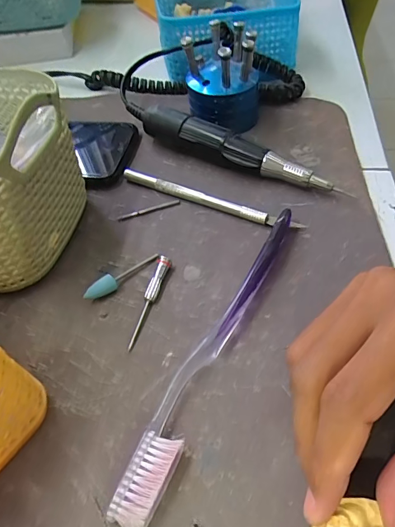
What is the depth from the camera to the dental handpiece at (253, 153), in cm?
30.0
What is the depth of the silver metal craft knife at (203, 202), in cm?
28.0
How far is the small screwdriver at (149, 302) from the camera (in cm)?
22.7
